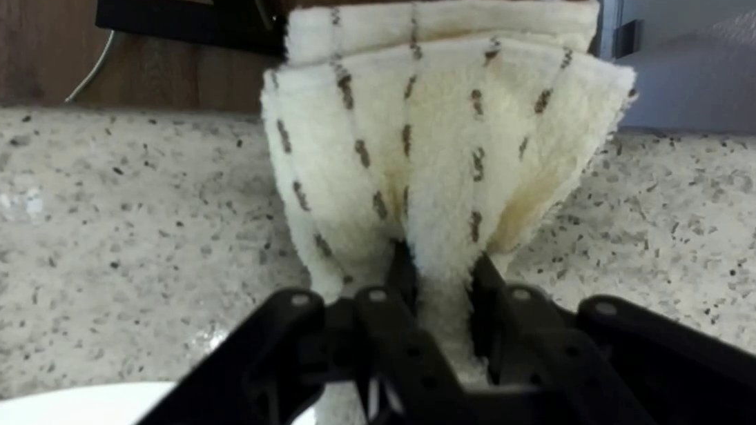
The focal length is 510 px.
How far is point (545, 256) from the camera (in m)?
0.184
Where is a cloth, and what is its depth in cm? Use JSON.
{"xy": [377, 126], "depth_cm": 14.4}
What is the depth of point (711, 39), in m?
0.546
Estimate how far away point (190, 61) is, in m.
1.016
